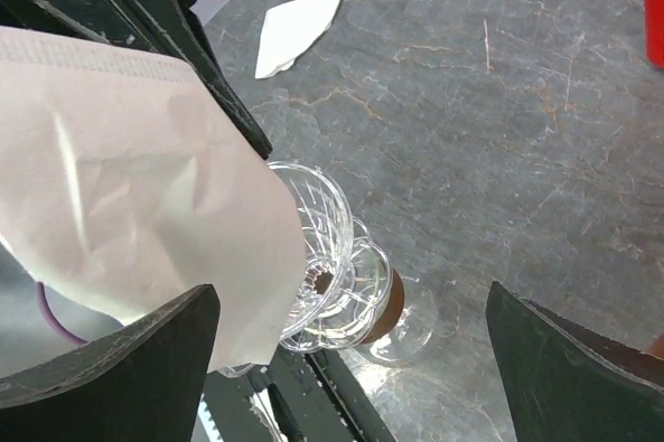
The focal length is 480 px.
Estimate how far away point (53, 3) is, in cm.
13.4
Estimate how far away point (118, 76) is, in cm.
12.0
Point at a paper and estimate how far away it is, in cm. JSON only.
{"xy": [140, 208], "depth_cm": 12.4}
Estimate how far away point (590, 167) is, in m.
0.41
